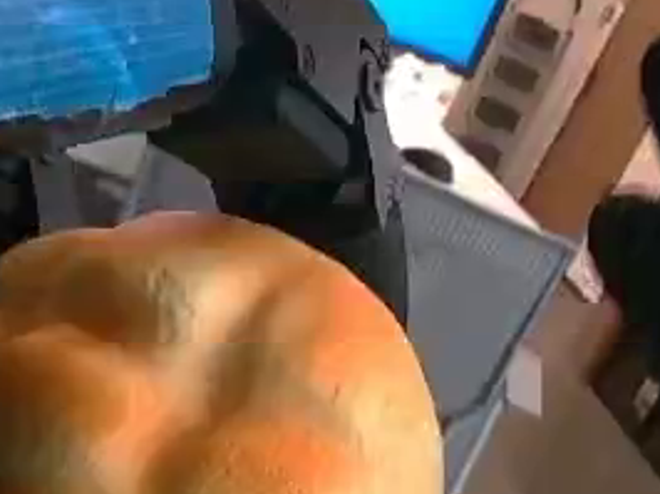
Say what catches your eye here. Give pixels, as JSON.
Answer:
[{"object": "roll", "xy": [187, 470]}]

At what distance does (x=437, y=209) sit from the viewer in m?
1.037

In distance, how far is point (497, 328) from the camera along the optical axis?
107.3 centimetres

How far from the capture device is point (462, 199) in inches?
40.70

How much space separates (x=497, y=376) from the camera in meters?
1.089
